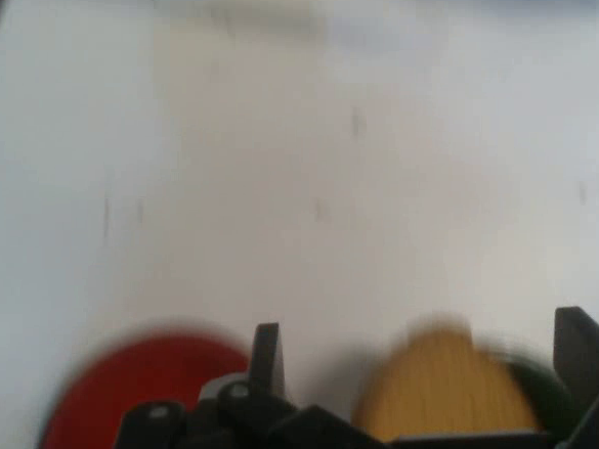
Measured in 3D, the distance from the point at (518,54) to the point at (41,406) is 41.6 centimeters.
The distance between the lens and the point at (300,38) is 46.4 centimeters.
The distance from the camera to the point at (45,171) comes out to 40.2 centimeters.
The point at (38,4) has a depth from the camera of 43.8 centimeters.
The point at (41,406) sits 35.9 centimeters from the camera.
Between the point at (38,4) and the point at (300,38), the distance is 18.5 centimeters.
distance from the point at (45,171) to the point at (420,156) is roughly 25.5 centimeters
